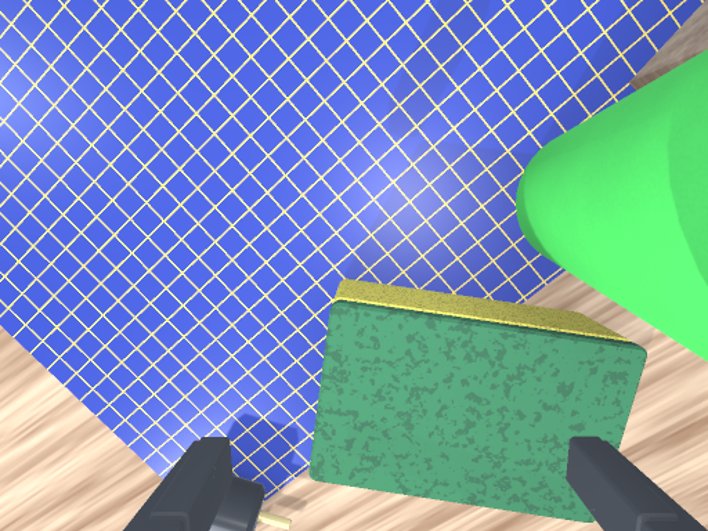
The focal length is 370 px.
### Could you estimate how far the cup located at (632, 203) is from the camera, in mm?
The depth is 73 millimetres.

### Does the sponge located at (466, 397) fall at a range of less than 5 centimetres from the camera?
No.

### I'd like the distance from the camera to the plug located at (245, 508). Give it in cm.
16.7 centimetres.

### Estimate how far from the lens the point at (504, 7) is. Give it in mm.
About 144 millimetres from the camera.

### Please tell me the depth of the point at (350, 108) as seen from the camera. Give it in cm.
15.3 centimetres from the camera.

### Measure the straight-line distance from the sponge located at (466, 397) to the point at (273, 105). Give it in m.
My estimate is 0.137 metres.

